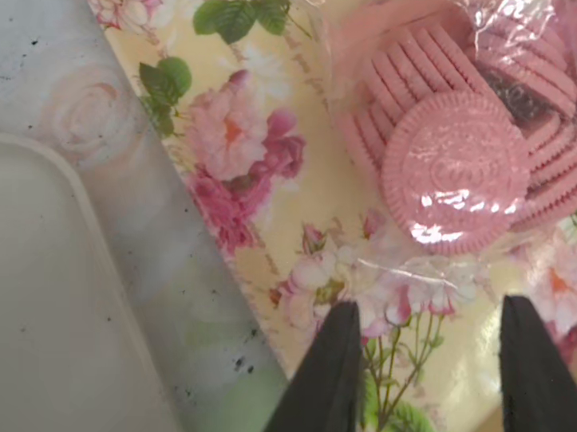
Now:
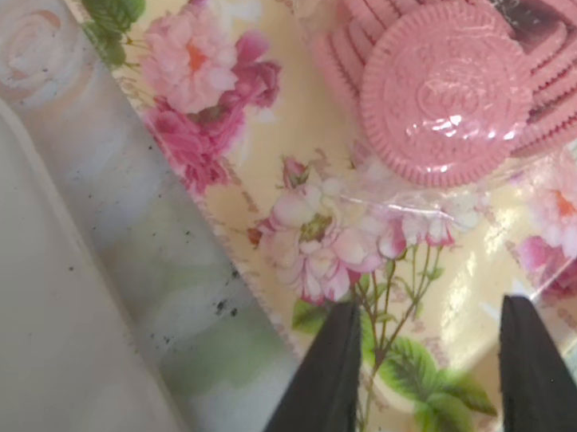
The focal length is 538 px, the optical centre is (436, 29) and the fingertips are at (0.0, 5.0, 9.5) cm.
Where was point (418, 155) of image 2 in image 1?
[430, 223]
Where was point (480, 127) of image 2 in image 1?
[485, 201]
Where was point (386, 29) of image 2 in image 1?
[406, 112]
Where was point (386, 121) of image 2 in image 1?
[404, 192]
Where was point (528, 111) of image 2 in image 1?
[526, 189]
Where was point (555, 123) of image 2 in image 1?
[549, 201]
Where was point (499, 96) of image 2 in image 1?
[501, 174]
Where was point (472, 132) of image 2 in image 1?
[478, 205]
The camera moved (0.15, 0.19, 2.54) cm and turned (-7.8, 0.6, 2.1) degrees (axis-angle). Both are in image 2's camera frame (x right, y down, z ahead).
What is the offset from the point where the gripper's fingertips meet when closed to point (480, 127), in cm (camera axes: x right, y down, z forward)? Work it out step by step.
Same point in image 1: (485, 201)
Lens distortion: small
With the camera's turn undone = (485, 201) rotated by (7.8, -0.6, -2.1) degrees = (483, 121)
Disparity in y = 121 - 127 = -6 px, too small to triangulate
Estimated depth ≈ 13.5 cm
Right of the camera ≈ 1.1 cm
Down from the camera ≈ 2.3 cm
From the fingertips = (right, down, depth) - fingertips = (1.1, 2.3, 13.5) - (0.0, 5.0, 9.5) = (1.1, -2.7, 4.0) cm
Would closing now pinch that exact spot? no
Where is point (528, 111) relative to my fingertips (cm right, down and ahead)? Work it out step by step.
Same point in image 1: (526, 189)
Lens distortion: small
With the camera's turn undone = (526, 189) rotated by (7.8, -0.6, -2.1) degrees = (522, 109)
Disparity in x = 522 - 528 = -6 px, too small to triangulate
Estimated depth ≈ 14.1 cm
Right of the camera = (x - centre x) × depth / focal length = (528 - 436) × 14.1 / 538 = 2.4 cm
Down from the camera = (y - centre y) × depth / focal length = (111 - 29) × 14.1 / 538 = 2.1 cm
From the fingertips = (right, down, depth) - fingertips = (2.4, 2.1, 14.1) - (0.0, 5.0, 9.5) = (2.4, -2.9, 4.6) cm
Would closing now pinch that exact spot? no
